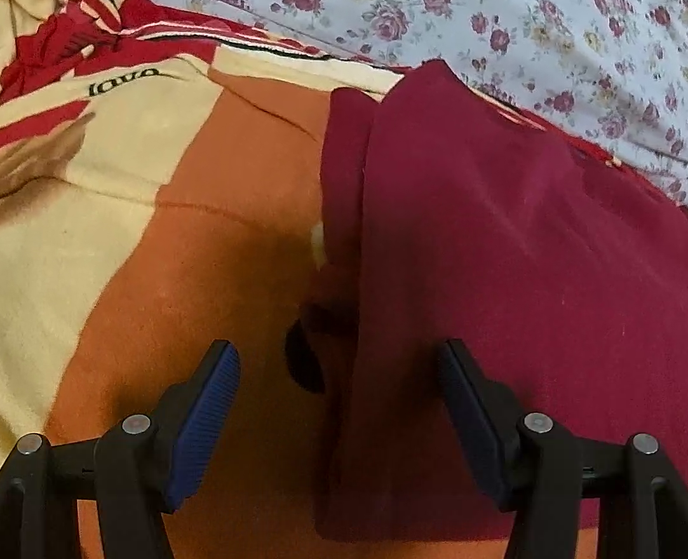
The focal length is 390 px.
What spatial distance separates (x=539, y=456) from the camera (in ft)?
0.217

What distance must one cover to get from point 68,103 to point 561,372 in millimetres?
309

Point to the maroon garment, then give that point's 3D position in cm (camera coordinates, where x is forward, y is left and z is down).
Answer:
(532,277), at (14.7, -7.7, 0.0)

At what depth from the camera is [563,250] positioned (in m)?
0.162

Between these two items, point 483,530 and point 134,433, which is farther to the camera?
point 483,530

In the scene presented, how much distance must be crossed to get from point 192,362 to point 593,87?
404 millimetres

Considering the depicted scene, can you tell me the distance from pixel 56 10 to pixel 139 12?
8.6cm

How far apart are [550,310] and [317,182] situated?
127 mm

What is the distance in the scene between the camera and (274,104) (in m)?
0.227

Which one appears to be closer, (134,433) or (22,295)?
(134,433)

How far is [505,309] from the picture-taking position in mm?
137

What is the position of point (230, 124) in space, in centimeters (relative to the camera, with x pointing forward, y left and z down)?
(20.5, 6.5, -8.8)

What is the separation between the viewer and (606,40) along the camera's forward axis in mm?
272

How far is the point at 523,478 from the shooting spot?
0.211 ft

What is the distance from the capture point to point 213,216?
164 mm

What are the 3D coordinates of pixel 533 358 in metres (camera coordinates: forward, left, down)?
(0.132, -0.070, 0.031)

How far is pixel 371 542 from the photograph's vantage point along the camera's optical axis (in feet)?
0.352

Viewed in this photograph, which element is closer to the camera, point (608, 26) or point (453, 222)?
point (453, 222)

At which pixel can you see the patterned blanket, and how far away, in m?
[87, 226], 0.140 m
